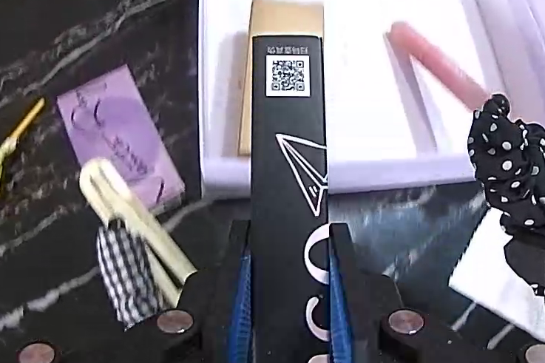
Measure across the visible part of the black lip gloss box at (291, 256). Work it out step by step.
Physical size ≈ 1.8 cm
Endpoints: (252, 258), (328, 256)
Apparent size = sqrt((328 - 252)^2 + (258 - 256)^2) = 76 px
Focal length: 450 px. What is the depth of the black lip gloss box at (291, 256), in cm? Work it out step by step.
Depth = focal length * physical size / apparent size = 450 * 1.8 / 76 = 10.7 cm
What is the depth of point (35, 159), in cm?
25.2
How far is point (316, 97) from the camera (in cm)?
11.0
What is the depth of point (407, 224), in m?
0.265
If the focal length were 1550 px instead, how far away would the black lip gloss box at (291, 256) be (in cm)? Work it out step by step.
Depth = focal length * physical size / apparent size = 1550 * 1.8 / 76 = 36.7 cm
